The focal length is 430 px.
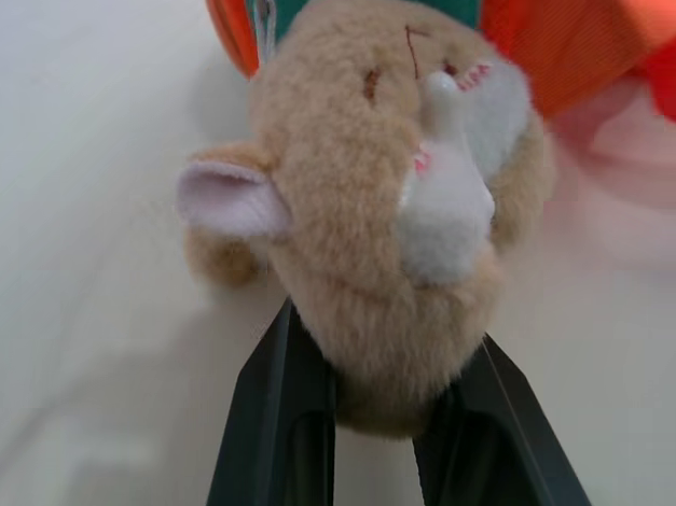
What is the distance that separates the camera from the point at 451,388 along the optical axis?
0.062 m

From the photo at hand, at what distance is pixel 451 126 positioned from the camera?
7.0cm

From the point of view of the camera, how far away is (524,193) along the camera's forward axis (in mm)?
89

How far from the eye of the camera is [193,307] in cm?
11.7

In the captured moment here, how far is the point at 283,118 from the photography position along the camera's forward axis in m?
0.072

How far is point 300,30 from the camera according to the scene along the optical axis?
81mm

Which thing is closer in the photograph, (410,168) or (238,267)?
(410,168)

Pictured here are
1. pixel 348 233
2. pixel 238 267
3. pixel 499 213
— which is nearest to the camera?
pixel 348 233

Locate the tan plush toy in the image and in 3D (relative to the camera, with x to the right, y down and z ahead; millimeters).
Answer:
(385,210), at (6, -6, 58)

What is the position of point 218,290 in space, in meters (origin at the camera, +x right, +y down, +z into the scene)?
(-0.033, 0.010, 0.119)

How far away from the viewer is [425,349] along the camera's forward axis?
6.0cm

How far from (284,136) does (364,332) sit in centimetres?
3.4

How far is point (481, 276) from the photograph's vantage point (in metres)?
0.062

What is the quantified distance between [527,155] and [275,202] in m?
0.058

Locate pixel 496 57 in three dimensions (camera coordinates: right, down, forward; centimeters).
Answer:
(3.3, -4.0, 8.7)

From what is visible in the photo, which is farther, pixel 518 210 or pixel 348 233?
pixel 518 210

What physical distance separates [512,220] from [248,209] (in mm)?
54

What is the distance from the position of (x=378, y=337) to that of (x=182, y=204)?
35 millimetres
